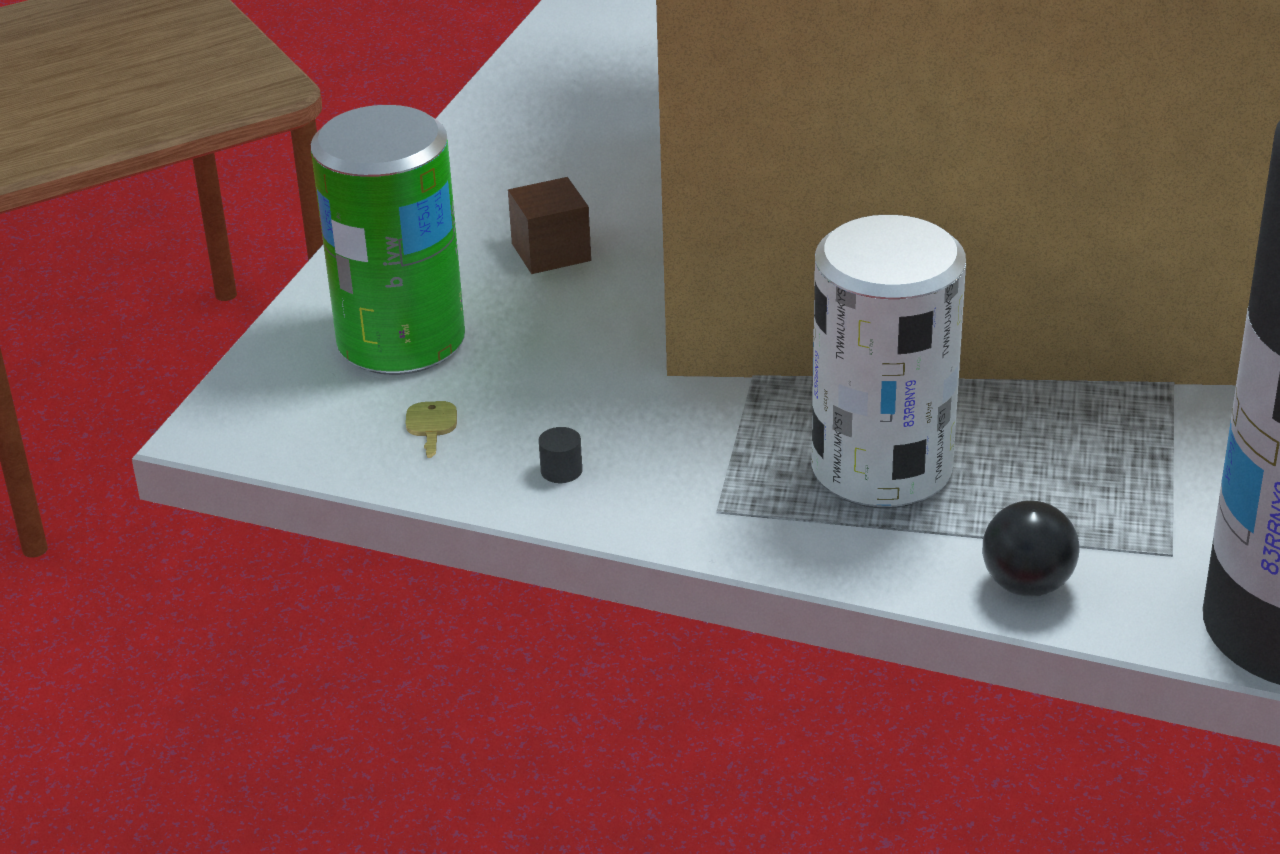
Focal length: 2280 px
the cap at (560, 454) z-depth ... 1061 mm
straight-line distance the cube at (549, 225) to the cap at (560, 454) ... 190 mm
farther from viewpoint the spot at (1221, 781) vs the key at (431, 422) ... the spot at (1221, 781)
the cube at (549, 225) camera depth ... 1208 mm
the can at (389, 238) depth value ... 1096 mm
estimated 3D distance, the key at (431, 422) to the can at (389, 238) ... 92 mm
